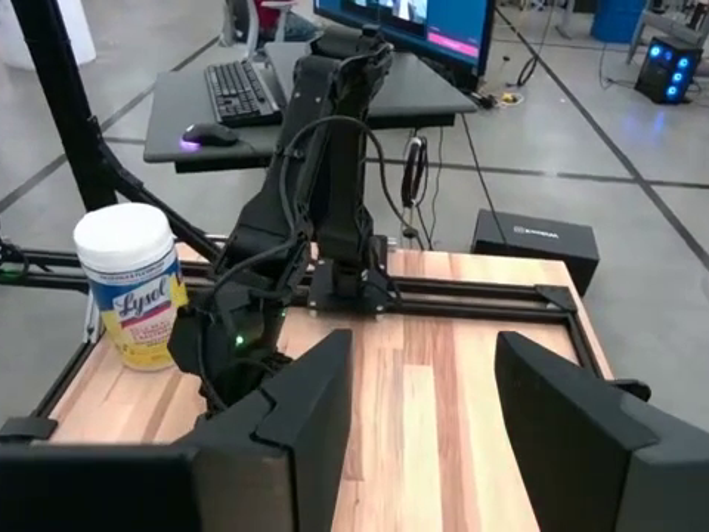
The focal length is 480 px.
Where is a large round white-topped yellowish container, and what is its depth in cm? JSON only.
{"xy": [121, 234], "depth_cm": 56.1}
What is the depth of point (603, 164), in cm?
334.4
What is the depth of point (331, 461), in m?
0.083
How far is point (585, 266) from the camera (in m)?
2.097
